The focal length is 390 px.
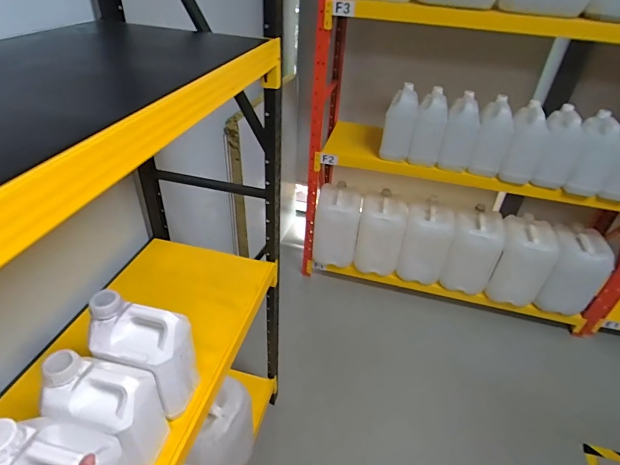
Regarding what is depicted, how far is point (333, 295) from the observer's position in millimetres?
2460

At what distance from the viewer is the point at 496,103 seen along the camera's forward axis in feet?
5.198

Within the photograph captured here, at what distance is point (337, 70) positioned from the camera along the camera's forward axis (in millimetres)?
1899

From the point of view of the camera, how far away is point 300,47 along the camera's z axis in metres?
2.065

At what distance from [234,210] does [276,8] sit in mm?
1177

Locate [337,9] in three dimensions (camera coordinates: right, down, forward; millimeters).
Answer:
(101, -832, 1438)

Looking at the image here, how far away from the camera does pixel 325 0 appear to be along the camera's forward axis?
4.621 ft

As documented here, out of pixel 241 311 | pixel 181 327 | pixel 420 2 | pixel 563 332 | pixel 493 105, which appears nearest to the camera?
pixel 181 327

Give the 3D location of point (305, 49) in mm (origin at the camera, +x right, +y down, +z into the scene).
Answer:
(-24, -970, 2042)

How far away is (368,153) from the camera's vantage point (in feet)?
5.872

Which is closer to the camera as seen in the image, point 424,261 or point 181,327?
point 181,327

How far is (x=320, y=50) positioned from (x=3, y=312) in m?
1.345

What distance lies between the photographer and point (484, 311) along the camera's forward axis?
81.97 inches

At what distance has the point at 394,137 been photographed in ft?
5.447

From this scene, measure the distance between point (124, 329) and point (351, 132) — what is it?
140.7cm

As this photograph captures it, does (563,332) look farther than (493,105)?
Yes

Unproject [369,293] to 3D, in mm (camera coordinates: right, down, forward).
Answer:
(357, 363, 2310)

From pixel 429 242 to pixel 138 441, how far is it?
164.5 cm

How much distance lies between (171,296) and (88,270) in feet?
0.987

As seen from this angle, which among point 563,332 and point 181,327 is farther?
point 563,332

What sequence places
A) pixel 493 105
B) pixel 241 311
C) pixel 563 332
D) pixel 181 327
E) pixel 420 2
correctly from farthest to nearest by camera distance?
pixel 563 332, pixel 493 105, pixel 420 2, pixel 241 311, pixel 181 327

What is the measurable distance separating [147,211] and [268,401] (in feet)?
2.825

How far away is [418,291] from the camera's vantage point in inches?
84.22
